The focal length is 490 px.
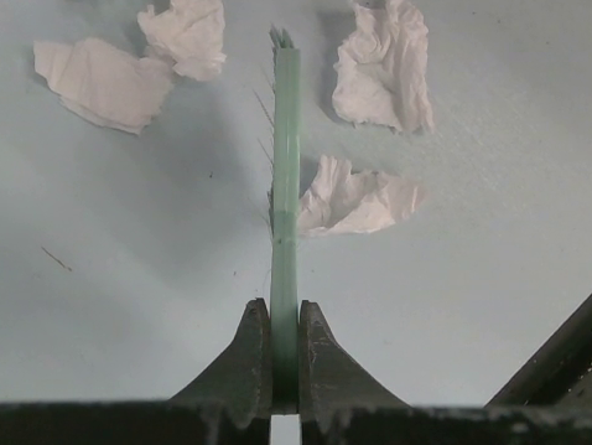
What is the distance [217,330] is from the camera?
1.164 ft

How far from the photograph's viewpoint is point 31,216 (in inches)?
13.27

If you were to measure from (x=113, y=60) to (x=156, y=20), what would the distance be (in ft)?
0.13

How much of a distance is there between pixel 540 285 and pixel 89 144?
353 millimetres

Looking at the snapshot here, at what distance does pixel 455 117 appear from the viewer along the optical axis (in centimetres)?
35.9

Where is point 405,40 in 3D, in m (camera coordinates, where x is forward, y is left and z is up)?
(0.351, -0.078, 0.130)

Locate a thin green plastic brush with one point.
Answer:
(286,166)

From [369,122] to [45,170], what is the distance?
231 millimetres

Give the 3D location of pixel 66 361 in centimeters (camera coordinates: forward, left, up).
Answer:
(34.7, 16.8, -10.1)

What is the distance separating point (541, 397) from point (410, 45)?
29.8 cm

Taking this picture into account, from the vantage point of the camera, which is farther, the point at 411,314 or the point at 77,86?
the point at 411,314

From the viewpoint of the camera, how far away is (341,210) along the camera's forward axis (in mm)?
356

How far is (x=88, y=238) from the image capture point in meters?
0.34

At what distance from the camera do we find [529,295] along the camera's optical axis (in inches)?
14.77

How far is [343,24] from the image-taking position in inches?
13.66

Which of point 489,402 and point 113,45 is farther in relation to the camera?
point 489,402

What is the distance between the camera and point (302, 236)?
35.4 cm
